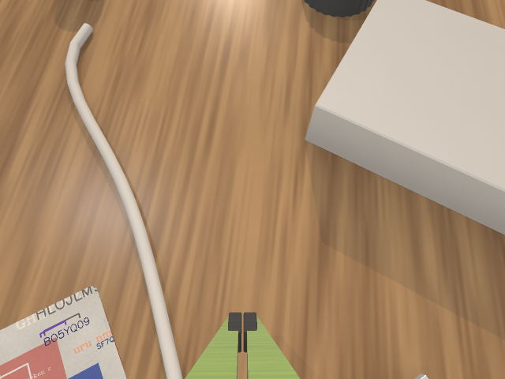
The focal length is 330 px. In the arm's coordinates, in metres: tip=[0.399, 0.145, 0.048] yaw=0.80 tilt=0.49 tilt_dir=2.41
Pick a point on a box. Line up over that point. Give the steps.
Box: pixel (423, 106)
Going straight down, the gripper lands at: (243, 321)
Gap right in the picture ≈ 0.091 m
Gap up in the picture ≈ 0.101 m
Picture right, in the arm's axes = (cos(yaw), sin(yaw)) = (cos(0.80), sin(0.80)) = (0.697, 0.717)
Picture up, in the arm's axes = (-sin(yaw), cos(yaw)) = (-0.717, 0.697)
Move = gap right × picture right + gap up × picture up = 0.091 × (0.697, 0.717) + 0.101 × (-0.717, 0.697) = (-0.009, 0.136) m
New position = tip + move = (0.399, 0.145) + (-0.009, 0.136) = (0.390, 0.281) m
Length of the move = √((-0.009)² + 0.136²) = 0.136 m
Lined up before moving (within 0.02 m)? 0.136 ≥ 0.02, so no
